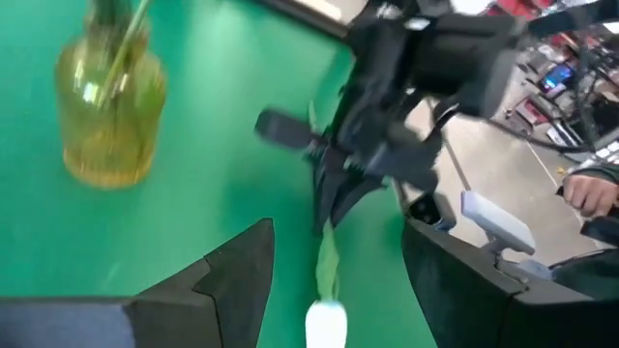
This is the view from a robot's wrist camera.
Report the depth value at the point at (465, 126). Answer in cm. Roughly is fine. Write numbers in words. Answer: three hundred fifteen centimetres
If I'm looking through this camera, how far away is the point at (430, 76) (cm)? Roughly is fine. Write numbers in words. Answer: twenty-five centimetres
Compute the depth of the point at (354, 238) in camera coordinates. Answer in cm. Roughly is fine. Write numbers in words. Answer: thirty-four centimetres
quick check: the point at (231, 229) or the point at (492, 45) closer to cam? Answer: the point at (492, 45)
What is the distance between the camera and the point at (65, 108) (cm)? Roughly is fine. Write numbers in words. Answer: twenty centimetres
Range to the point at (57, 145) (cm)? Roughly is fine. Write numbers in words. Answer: twenty-five centimetres
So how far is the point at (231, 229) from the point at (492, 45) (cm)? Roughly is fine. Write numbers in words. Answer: twenty-five centimetres
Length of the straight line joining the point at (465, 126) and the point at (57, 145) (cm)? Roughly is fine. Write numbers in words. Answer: three hundred forty-two centimetres
